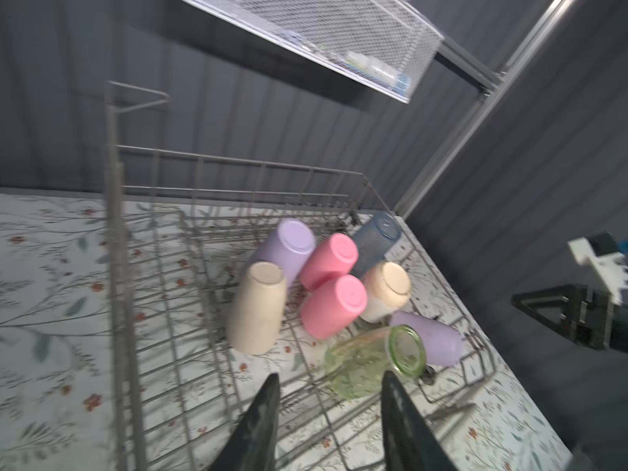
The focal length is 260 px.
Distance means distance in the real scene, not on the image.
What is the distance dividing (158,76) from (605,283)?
71.0 cm

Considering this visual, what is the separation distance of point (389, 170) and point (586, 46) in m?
0.498

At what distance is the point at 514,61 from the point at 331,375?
0.836 m

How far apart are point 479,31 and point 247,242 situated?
26.83 inches

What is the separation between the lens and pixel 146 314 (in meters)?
0.407

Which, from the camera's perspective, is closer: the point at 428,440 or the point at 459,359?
the point at 428,440

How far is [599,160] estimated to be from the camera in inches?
21.07

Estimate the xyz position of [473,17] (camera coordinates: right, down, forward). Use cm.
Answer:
(34.4, -43.8, 54.5)

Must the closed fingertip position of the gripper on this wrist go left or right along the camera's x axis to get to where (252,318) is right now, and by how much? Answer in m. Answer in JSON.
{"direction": "left", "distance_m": 0.083}

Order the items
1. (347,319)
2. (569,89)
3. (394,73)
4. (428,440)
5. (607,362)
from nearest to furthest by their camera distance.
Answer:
(428,440), (347,319), (394,73), (607,362), (569,89)

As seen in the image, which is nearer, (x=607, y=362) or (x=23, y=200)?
(x=23, y=200)

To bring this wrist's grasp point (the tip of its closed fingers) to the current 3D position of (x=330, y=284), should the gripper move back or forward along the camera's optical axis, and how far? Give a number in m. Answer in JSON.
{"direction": "forward", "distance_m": 0.315}

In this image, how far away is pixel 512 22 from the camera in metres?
0.587

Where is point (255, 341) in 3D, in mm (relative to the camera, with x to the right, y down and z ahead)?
(-77, 134, 362)

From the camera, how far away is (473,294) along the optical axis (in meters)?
0.768

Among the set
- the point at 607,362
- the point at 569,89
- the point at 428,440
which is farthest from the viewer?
the point at 569,89

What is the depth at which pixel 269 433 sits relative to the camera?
0.080 meters

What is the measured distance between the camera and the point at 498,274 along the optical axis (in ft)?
2.321

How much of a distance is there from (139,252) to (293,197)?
0.383 metres

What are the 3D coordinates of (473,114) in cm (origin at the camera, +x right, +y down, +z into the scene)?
(46.8, -33.1, 74.3)

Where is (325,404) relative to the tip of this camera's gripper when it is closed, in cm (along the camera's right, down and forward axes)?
(1.5, 20.2, 32.7)

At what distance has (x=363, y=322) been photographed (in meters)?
0.558

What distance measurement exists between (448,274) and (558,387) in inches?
14.15

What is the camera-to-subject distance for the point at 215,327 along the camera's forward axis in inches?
17.02

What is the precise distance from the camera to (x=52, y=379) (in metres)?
0.324

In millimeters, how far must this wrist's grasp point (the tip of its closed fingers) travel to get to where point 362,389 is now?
327

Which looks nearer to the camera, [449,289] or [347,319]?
[347,319]
